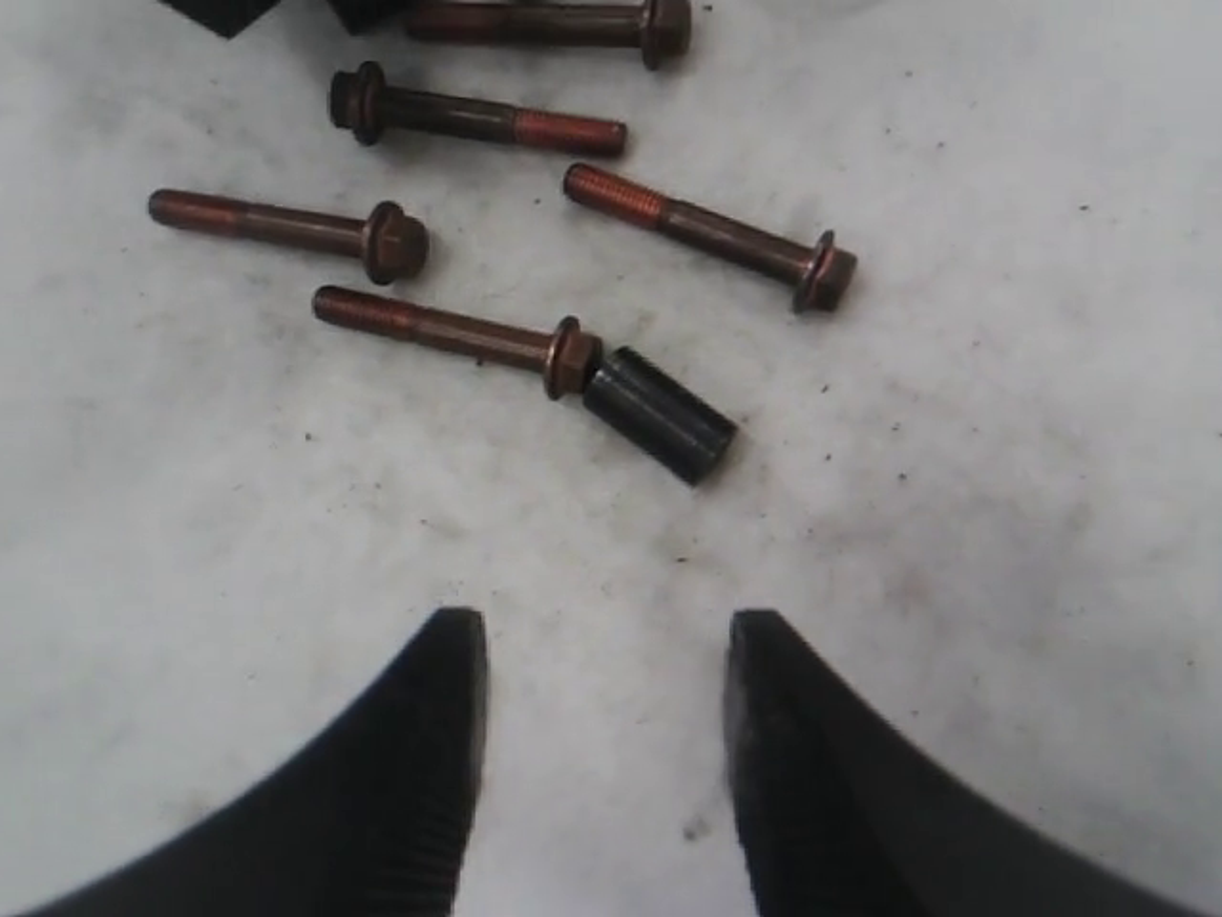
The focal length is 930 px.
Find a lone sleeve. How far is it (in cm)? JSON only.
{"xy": [659, 413], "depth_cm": 21.6}
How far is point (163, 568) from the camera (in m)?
0.237
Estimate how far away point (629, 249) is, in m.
0.237
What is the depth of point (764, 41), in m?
0.241
